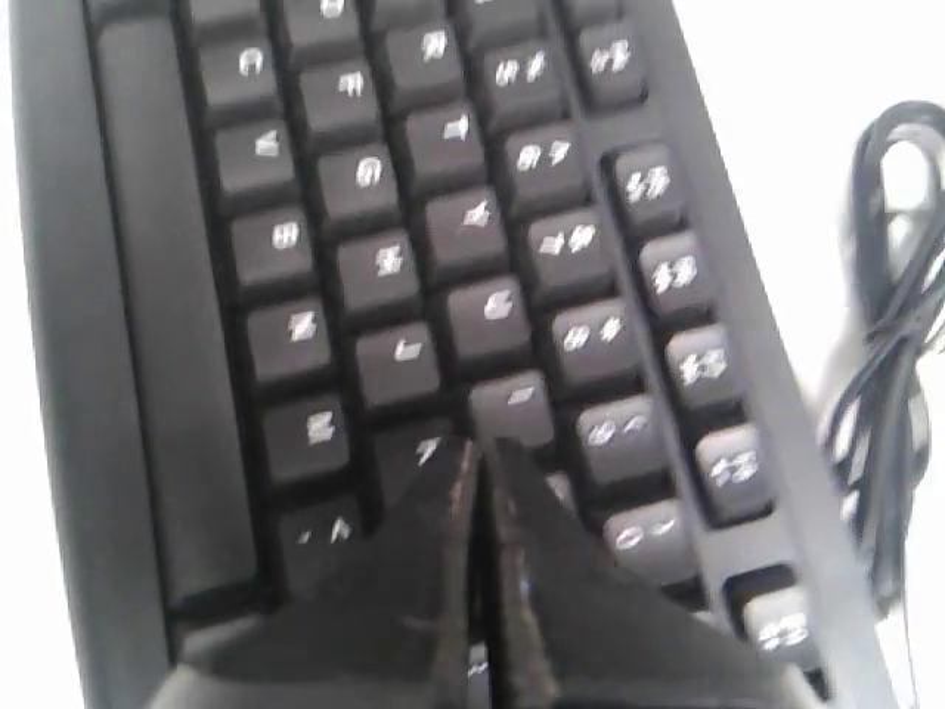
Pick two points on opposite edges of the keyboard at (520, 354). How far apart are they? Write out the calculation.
True span: about 14.7 cm
Opposite edges: (37, 354), (784, 354)
Span in pixels = 784 - 37 = 747 px
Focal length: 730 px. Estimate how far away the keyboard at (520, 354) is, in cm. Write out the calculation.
Distance = focal length * true span / span in pixels = 730 * 14.7 / 747 = 14.4 cm
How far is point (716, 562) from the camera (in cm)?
13.5
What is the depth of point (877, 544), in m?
0.146
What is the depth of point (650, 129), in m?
0.155
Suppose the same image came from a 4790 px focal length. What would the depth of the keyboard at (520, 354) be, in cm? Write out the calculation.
Distance = focal length * true span / span in pixels = 4790 * 14.7 / 747 = 94.3 cm
